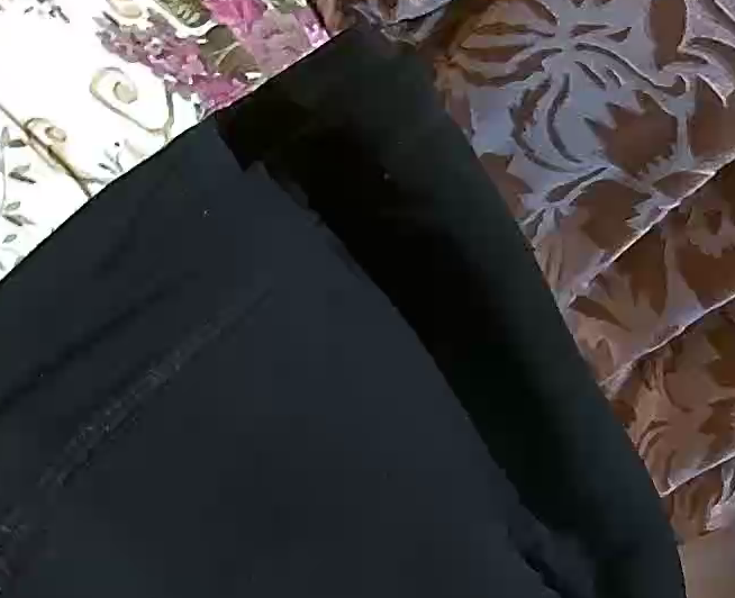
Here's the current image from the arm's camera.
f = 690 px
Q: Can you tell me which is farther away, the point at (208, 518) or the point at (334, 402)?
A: The point at (334, 402)
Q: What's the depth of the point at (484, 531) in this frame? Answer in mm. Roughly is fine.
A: Approximately 226 mm
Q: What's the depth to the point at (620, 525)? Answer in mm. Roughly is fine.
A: Approximately 261 mm
